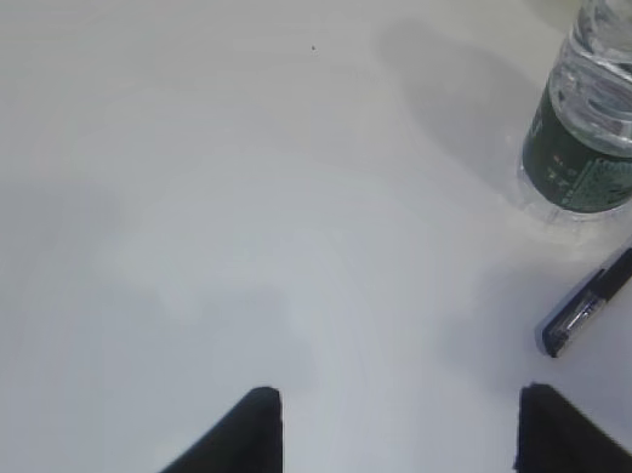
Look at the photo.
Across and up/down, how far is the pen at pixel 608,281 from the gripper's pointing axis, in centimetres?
10.4 to the right; 3.8 down
